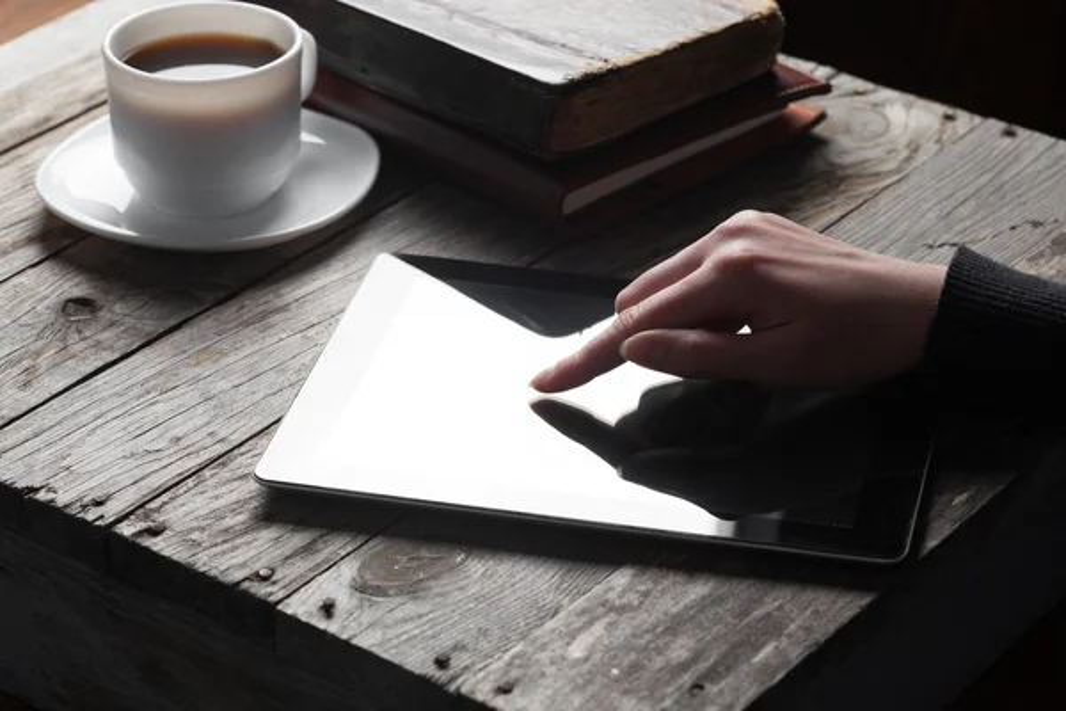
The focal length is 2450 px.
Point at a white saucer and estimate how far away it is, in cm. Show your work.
Pixel: (272, 223)
Edges: (41, 198), (372, 183)
Size in pixels = √((372 − 41)² + (198 − 183)²) = 331 px
Real size ≈ 14.6 cm
Depth = focal length × real size / size in pixels = 2450 × 14.6 / 331 = 108.1 cm
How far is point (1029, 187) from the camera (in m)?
1.12
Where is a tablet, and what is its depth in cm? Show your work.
Pixel: (597, 436)
Edges: (315, 372), (922, 484)
Size in pixels = √((922 − 315)² + (484 − 372)²) = 617 px
Real size ≈ 23.4 cm
Depth = focal length × real size / size in pixels = 2450 × 23.4 / 617 = 92.9 cm
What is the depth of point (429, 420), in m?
0.93
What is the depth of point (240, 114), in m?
1.03
